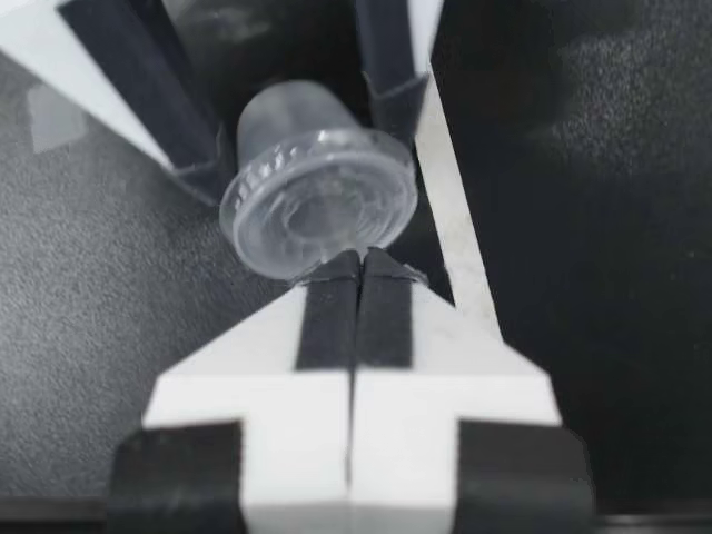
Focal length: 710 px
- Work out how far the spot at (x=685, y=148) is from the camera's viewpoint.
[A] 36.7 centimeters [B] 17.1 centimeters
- [B] 17.1 centimeters
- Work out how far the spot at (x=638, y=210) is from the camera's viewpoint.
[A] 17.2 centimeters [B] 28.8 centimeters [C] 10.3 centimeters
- [A] 17.2 centimeters
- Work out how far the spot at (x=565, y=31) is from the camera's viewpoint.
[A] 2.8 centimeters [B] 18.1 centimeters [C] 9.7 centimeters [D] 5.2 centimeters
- [B] 18.1 centimeters
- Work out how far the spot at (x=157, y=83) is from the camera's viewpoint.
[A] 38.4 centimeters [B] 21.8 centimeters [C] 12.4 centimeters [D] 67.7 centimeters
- [C] 12.4 centimeters
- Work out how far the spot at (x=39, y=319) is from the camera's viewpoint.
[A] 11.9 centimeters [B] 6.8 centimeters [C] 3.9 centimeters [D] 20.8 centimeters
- [D] 20.8 centimeters
